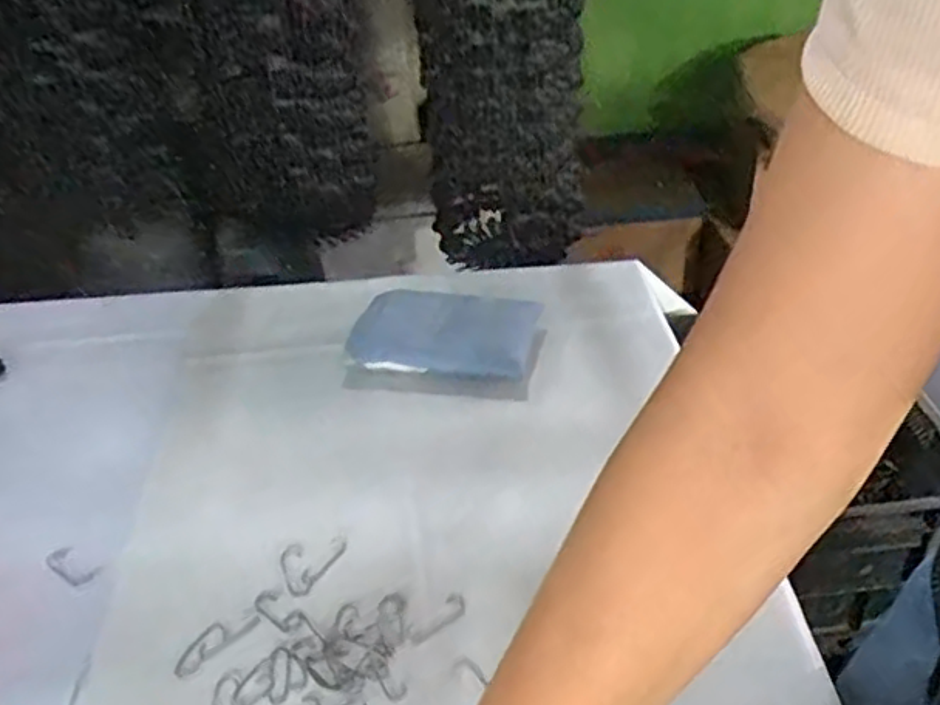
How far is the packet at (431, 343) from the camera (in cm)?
78.6
